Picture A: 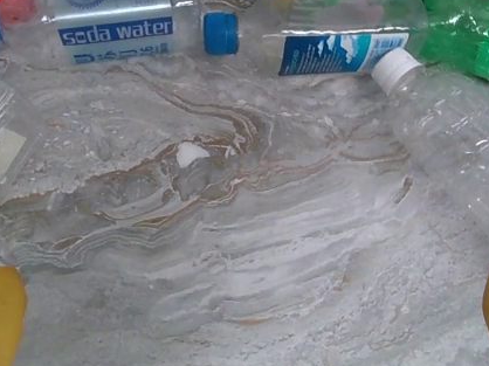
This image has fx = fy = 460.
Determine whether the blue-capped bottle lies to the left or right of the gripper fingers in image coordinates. Left
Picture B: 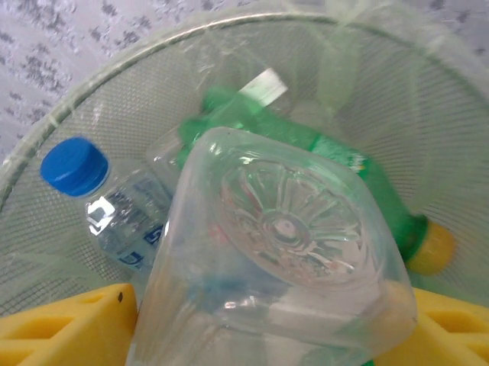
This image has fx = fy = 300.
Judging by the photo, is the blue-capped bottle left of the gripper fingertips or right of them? Left
